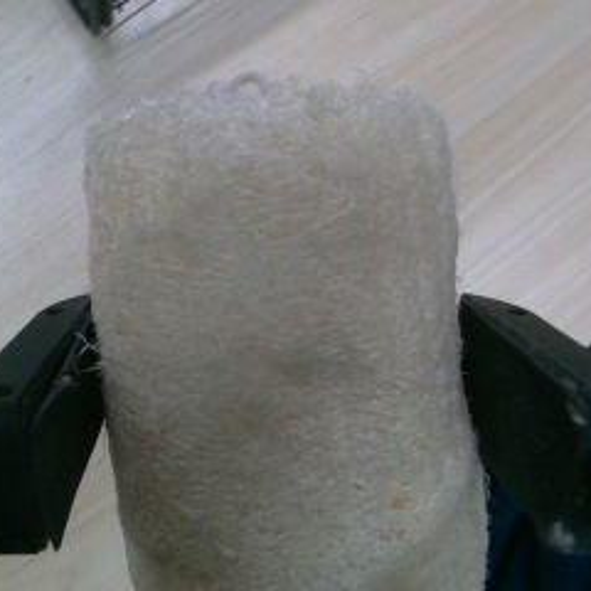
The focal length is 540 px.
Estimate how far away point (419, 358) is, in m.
0.077
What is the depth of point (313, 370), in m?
0.073
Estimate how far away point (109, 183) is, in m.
0.074
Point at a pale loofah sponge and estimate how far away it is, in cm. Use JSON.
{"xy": [269, 198], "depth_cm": 6.9}
